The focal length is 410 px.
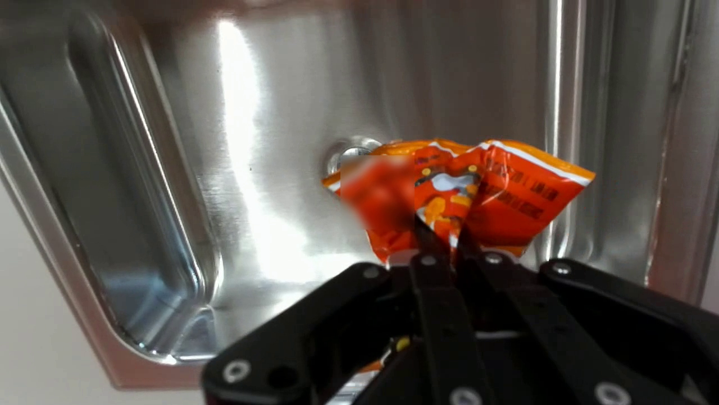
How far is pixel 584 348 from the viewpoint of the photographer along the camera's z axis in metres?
0.082

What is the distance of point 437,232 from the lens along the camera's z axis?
0.145 meters

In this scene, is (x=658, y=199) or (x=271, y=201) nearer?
(x=658, y=199)

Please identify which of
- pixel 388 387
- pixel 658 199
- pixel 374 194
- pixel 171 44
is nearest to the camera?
pixel 388 387

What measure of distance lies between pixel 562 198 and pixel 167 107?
13.19 inches

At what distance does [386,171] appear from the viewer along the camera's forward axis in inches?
6.08

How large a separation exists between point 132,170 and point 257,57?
146mm

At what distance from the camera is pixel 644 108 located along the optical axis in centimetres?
27.0

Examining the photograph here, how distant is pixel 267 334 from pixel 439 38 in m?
0.282

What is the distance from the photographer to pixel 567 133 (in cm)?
32.3

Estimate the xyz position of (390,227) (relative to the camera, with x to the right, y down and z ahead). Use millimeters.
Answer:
(11, 9, 156)

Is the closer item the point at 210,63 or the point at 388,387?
the point at 388,387

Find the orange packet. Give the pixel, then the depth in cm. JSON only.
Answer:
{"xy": [523, 199], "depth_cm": 14.9}

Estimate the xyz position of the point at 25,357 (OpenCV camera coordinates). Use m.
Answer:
(-0.337, 0.153, 0.413)

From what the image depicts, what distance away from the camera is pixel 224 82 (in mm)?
350

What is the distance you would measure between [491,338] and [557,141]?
0.912 feet

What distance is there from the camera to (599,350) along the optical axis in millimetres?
81

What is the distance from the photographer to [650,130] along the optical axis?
0.270 m
